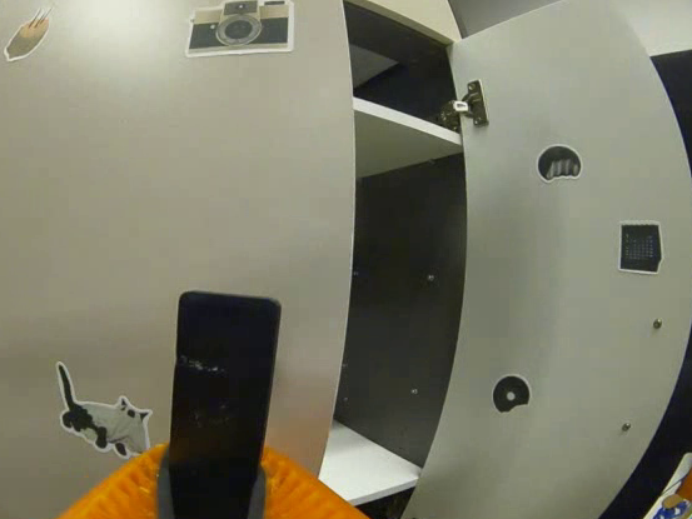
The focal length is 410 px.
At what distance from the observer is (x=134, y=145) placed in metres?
0.175

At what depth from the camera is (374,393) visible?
57.2 cm

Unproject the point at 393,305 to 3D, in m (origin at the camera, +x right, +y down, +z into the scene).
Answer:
(0.069, 0.072, 0.559)

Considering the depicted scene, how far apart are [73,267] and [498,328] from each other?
38.7 centimetres

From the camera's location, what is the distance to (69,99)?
0.167 m

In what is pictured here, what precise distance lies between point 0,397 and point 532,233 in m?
0.455

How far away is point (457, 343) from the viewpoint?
44.5 centimetres

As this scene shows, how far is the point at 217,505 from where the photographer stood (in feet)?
0.349

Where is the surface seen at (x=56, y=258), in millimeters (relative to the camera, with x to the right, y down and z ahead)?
(-147, 0, 167)

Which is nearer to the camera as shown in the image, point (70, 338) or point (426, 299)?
point (70, 338)

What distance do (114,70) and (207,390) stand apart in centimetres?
19.6

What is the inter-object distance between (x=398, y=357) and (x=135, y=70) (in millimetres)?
490

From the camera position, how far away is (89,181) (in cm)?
17.0

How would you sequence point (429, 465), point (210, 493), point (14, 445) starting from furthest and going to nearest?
1. point (429, 465)
2. point (14, 445)
3. point (210, 493)

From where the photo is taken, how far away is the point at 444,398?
0.455m

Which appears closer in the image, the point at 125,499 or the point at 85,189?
the point at 125,499

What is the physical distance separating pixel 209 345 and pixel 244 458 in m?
0.044

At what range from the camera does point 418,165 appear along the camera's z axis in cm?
52.1

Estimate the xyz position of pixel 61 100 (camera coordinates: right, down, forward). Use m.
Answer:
(-0.151, -0.105, 0.166)

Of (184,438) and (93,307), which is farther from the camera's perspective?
(93,307)

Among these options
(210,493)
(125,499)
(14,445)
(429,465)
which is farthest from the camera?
(429,465)

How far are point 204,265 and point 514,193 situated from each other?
12.95 inches

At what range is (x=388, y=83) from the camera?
0.551 meters
